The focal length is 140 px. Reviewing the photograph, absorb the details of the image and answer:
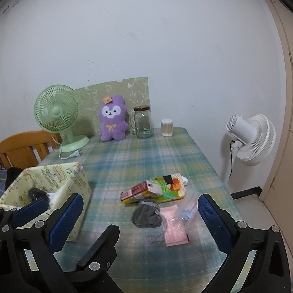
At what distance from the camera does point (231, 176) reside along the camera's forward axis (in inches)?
36.53

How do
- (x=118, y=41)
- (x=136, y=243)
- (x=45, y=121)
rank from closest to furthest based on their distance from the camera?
(x=136, y=243)
(x=45, y=121)
(x=118, y=41)

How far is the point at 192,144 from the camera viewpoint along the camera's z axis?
1.755 ft

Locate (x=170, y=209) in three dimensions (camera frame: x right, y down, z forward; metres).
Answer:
(0.051, 0.130, 0.262)

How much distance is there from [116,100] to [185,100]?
34.6 cm

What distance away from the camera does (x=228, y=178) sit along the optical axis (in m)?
0.737

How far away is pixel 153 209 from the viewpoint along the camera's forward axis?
0.781ft

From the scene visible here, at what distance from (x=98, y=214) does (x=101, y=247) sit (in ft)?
0.743

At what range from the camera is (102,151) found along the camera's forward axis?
55.7cm

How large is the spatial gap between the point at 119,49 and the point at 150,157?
1.802ft

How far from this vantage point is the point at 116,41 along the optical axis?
0.537m

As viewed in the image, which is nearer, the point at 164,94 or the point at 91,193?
the point at 91,193

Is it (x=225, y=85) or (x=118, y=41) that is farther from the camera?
(x=225, y=85)

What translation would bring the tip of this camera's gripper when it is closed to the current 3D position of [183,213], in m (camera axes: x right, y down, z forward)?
(0.073, 0.075, 0.098)

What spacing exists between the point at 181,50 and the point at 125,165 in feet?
2.017

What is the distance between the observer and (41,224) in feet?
0.187

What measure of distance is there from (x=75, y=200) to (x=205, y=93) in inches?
29.71

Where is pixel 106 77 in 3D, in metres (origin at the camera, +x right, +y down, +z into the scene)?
(-0.197, -0.353, 0.621)

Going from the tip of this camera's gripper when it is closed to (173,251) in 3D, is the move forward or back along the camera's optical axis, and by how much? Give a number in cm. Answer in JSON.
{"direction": "forward", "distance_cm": 5.6}

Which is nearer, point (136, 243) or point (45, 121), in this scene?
point (136, 243)

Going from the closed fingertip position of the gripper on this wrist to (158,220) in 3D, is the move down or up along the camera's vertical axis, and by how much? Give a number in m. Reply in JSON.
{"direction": "down", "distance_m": 0.090}

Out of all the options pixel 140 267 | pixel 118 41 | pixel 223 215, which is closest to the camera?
pixel 223 215

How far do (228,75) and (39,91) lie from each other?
1.108m

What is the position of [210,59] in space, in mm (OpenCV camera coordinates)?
(343, -467, 578)

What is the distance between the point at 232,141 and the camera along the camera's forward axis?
0.622 m

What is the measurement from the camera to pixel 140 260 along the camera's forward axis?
17.2 cm

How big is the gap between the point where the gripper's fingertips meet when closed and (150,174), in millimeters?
266
